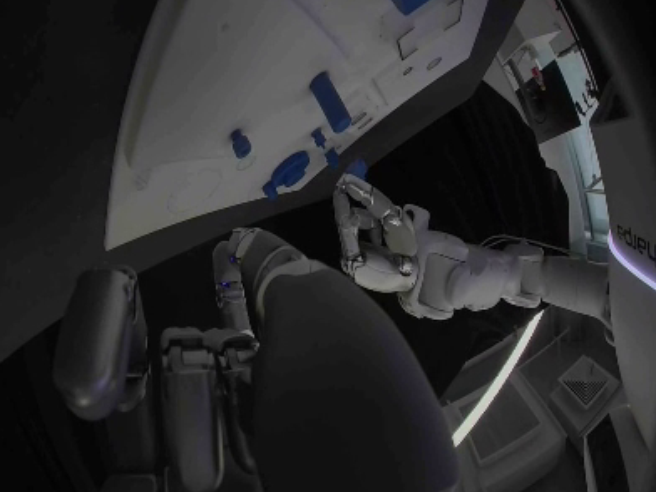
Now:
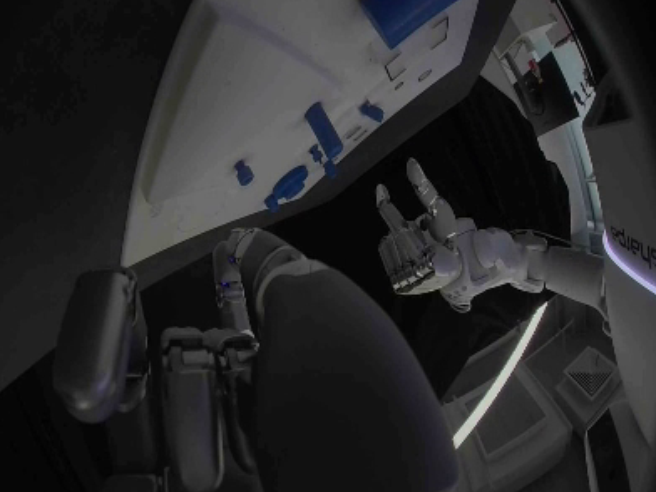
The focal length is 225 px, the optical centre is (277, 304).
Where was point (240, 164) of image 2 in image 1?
[236, 133]
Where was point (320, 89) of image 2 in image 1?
[328, 55]
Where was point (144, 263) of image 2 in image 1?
[132, 245]
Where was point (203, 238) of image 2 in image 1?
[196, 223]
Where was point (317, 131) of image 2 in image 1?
[323, 103]
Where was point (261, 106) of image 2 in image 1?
[263, 63]
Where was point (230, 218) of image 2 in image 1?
[225, 202]
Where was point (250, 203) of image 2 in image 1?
[247, 188]
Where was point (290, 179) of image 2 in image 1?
[290, 165]
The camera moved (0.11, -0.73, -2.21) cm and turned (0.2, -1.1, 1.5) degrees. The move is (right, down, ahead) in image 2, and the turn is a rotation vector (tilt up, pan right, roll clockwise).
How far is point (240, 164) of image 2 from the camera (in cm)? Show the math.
Match in image 1: (236, 133)
Lens distortion: too large to triangulate
Depth by eye ≈ 16.5 cm
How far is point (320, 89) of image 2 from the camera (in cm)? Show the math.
Match in image 1: (328, 55)
Lens distortion: too large to triangulate
Depth by eye ≈ 13.9 cm
